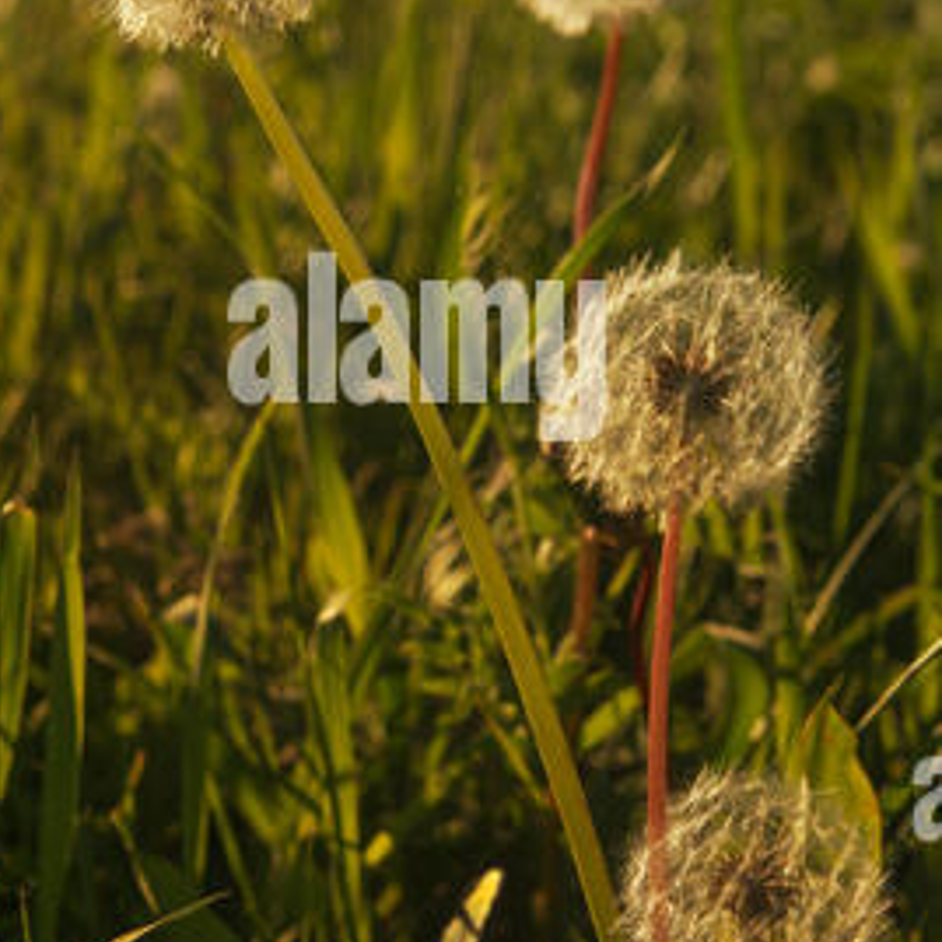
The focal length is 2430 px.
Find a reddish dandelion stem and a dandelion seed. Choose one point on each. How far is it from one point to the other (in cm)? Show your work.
Reddish dandelion stem: pixel (656, 807), depth ≈ 39.9 cm
Dandelion seed: pixel (698, 390), depth ≈ 39.6 cm
Gap across the image ≈ 6.9 cm
Depth gap = 39.9 - 39.6 = 0.3 cm
Straight-line distance = sqrt(gap across the image^2 + depth gap^2) = sqrt(6.9^2 + 0.3^2) = 6.9 cm
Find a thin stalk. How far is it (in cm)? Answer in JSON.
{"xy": [478, 555], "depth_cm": 38.3}
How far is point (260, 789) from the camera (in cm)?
52.7
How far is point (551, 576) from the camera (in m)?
0.553
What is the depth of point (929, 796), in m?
0.468
